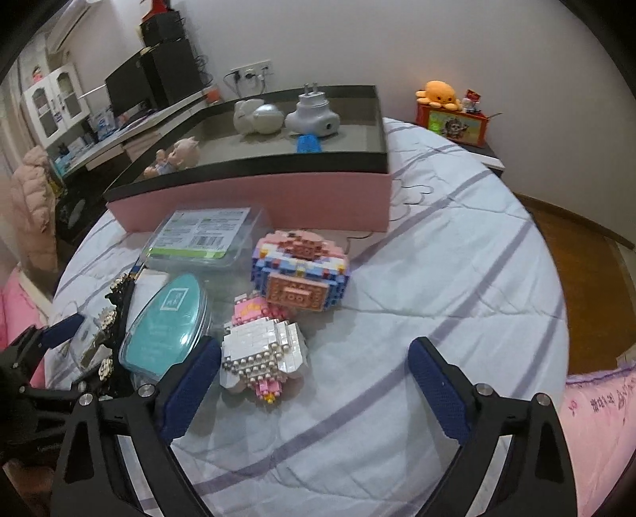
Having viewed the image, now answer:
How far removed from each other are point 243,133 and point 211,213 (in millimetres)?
213

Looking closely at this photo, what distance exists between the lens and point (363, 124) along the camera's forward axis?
11.07 inches

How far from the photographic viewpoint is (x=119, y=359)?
97 mm

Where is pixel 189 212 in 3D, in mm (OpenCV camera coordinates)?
(-93, -45, 163)

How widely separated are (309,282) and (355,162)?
0.07m

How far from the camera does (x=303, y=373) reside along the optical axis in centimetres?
10.2

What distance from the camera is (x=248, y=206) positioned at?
6.06 inches

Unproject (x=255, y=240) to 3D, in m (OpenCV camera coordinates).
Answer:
(-0.035, -0.020, 0.144)

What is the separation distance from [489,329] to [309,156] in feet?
0.47

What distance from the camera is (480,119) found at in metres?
0.73

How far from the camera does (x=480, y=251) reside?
0.14m

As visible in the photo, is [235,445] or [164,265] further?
[164,265]

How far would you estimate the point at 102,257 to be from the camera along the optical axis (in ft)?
0.66

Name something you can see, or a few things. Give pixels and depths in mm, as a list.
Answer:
- brick house [302, 270]: 114 mm

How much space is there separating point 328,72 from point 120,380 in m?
1.34

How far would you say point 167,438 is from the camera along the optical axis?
53 millimetres

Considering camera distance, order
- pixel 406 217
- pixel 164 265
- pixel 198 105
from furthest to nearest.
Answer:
pixel 198 105
pixel 406 217
pixel 164 265

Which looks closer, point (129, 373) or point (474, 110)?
point (129, 373)
